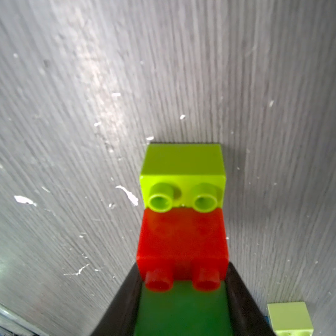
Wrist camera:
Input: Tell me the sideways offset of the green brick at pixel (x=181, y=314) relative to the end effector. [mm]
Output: left: 3 mm
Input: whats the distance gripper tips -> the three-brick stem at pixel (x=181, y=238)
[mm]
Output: 29 mm
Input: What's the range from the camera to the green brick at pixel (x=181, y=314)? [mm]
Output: 70 mm
